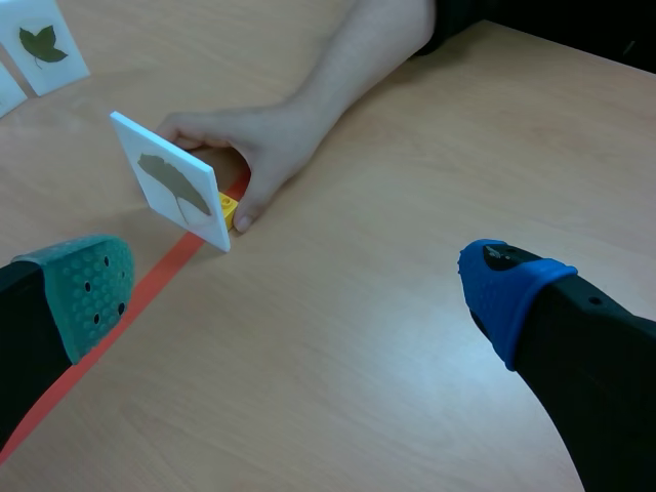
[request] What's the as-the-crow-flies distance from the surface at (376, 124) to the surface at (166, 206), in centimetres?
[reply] Straight line: 23.5cm.
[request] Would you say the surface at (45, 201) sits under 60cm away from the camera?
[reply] Yes
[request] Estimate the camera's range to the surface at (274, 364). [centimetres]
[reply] Roughly 29.8cm from the viewpoint.
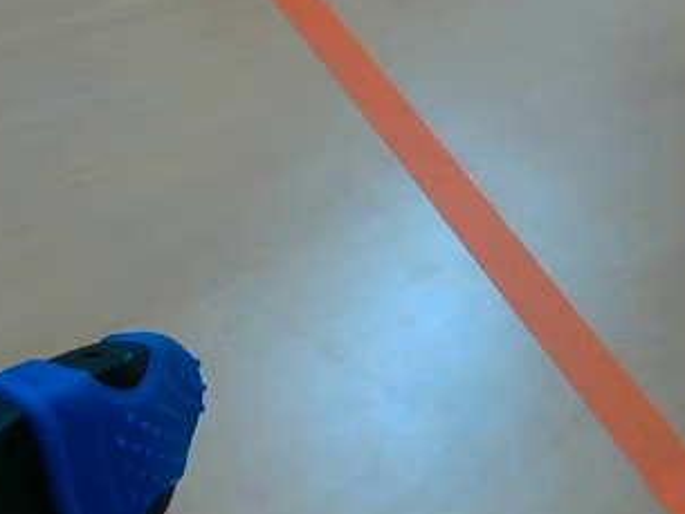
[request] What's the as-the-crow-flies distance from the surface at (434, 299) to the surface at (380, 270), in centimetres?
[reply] Straight line: 2.2cm.
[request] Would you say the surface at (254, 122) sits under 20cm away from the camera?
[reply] No
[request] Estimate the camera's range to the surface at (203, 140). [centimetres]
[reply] Roughly 34.5cm from the viewpoint.
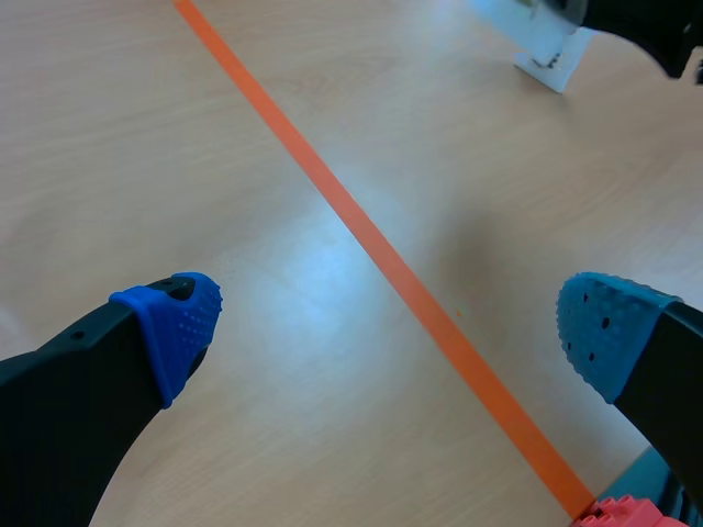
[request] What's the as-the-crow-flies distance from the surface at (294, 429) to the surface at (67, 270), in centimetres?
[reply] Straight line: 18.0cm.
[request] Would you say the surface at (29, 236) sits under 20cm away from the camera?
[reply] No
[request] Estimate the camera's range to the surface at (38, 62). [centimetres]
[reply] Roughly 36.9cm from the viewpoint.
